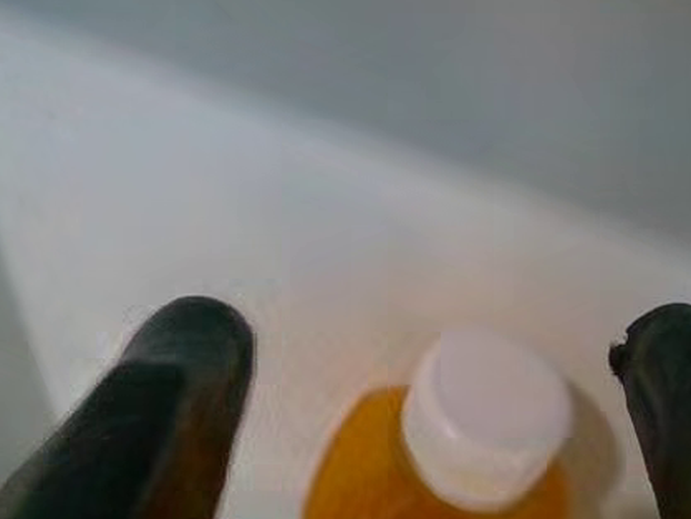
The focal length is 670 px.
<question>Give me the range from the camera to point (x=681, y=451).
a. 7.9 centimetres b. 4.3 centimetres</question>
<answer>a. 7.9 centimetres</answer>
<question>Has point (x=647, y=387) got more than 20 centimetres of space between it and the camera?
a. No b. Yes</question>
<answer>a. No</answer>
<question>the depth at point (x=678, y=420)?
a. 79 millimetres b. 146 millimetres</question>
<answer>a. 79 millimetres</answer>
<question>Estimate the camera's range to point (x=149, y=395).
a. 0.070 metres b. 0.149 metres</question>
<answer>a. 0.070 metres</answer>
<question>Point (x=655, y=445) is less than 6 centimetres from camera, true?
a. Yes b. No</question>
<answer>b. No</answer>
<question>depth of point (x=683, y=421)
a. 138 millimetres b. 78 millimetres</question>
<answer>b. 78 millimetres</answer>
